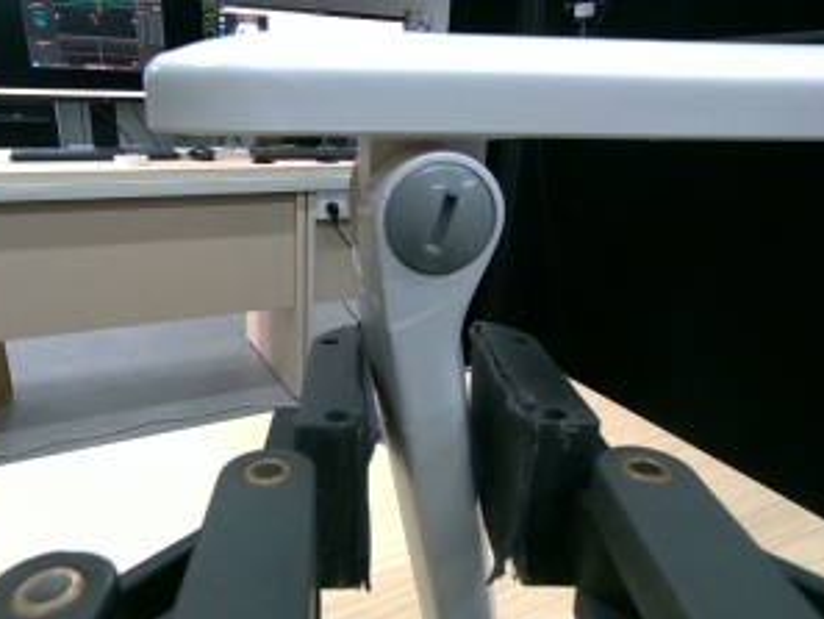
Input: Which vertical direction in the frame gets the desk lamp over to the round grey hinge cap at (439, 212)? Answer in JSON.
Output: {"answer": "down"}
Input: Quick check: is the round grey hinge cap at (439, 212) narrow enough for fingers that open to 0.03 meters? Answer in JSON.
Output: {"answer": true}
